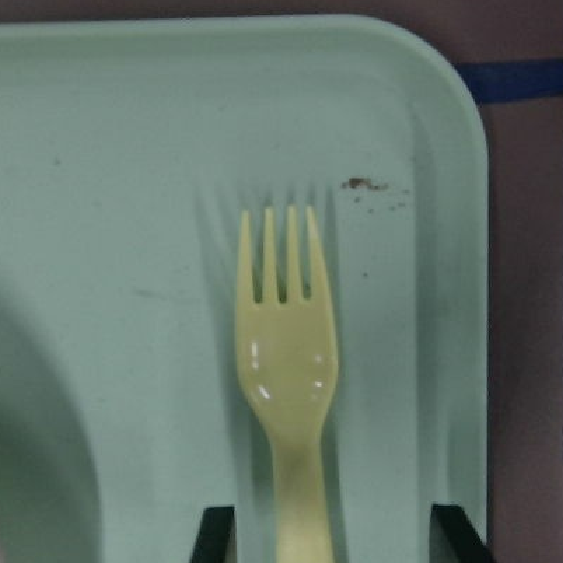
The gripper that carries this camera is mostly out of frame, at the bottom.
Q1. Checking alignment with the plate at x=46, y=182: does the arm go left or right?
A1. left

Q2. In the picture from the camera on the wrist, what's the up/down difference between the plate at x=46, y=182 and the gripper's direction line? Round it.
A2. 4 in up

